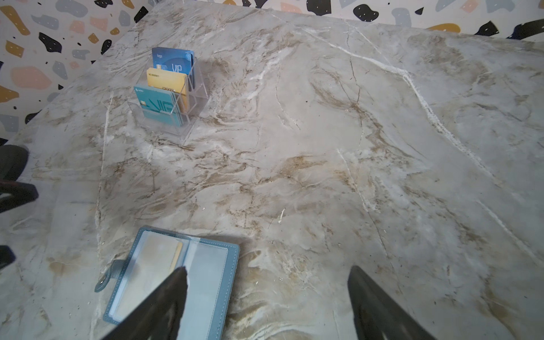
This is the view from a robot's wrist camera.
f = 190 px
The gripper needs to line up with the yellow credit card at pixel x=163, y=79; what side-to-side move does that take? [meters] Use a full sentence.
Relative to the jaws, the side-to-side position of the yellow credit card at pixel x=163, y=79 is 0.178m left.
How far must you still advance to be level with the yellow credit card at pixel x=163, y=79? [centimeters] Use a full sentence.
Counting only the direction the gripper points, the yellow credit card at pixel x=163, y=79 is ahead of the jaw tips by 28.4cm.
